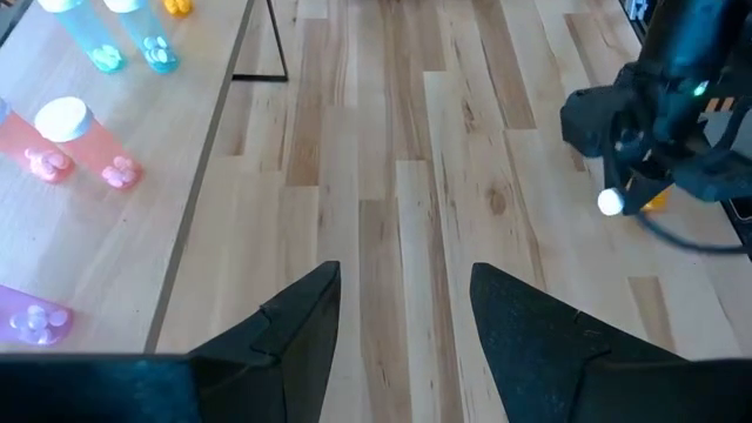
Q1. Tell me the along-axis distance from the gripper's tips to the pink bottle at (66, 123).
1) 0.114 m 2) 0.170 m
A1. 1

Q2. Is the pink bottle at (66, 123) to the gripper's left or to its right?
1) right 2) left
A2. 2

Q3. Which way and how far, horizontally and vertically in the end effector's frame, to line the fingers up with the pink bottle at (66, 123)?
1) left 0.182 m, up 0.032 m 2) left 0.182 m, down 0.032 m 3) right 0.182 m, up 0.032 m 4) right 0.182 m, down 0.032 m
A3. 1

